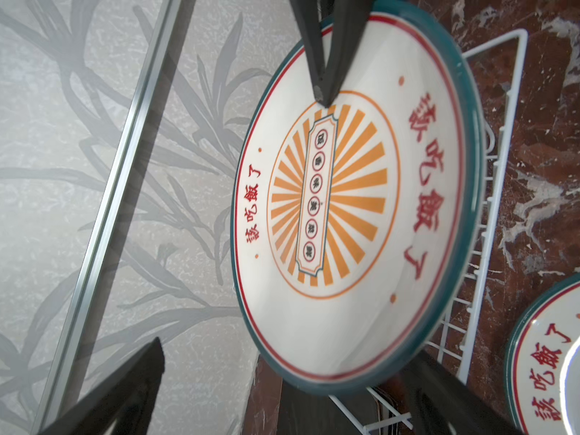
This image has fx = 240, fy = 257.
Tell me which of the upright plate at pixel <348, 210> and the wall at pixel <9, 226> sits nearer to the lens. The upright plate.
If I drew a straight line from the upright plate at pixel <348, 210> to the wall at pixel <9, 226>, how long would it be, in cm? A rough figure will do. 59 centimeters.
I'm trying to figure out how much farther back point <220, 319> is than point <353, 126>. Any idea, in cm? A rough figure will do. 46 centimeters.
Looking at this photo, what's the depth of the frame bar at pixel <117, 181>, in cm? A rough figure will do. 45 centimeters.
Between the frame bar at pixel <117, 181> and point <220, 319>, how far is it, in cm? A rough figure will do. 37 centimeters.
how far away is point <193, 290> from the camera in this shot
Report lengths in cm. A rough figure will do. 56 centimeters.
